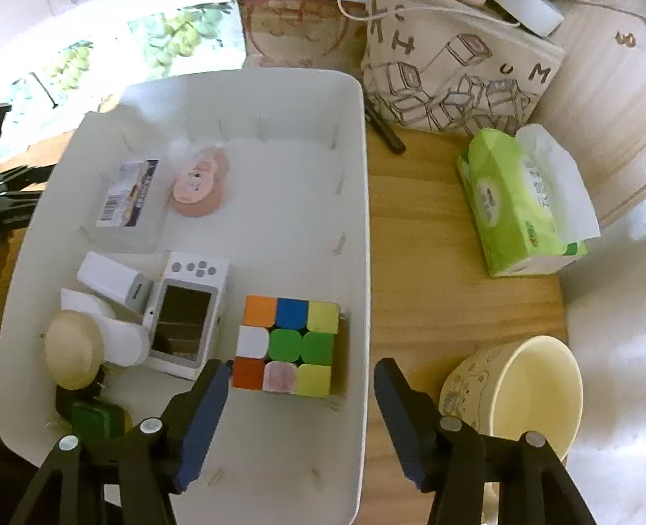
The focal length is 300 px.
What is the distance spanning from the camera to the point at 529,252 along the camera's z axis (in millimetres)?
233

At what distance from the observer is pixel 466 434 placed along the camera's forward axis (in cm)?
6.9

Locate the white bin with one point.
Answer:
(359,234)

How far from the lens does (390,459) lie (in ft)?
0.719

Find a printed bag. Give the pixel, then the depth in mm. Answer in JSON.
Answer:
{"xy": [455, 72], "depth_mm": 264}

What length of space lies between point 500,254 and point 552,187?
10.0cm

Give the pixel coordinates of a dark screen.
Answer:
[187, 313]

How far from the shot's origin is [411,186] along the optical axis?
1.057 feet

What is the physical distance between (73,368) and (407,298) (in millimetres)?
285

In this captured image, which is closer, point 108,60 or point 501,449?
point 501,449

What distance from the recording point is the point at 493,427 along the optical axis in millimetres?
207

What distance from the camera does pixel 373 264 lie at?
0.283 m

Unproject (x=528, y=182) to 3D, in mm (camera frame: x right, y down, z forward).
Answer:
(218, -88, 262)

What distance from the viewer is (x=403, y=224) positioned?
303 mm

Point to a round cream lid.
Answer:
[72, 350]

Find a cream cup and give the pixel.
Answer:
(529, 392)

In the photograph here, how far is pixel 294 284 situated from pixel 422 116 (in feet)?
0.871

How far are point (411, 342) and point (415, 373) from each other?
0.028m

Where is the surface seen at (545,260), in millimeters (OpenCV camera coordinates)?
(226, -7, 249)

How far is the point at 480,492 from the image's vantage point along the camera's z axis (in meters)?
0.048

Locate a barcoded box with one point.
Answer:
(128,195)

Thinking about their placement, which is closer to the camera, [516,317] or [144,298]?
[144,298]

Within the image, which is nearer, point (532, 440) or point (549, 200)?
point (532, 440)
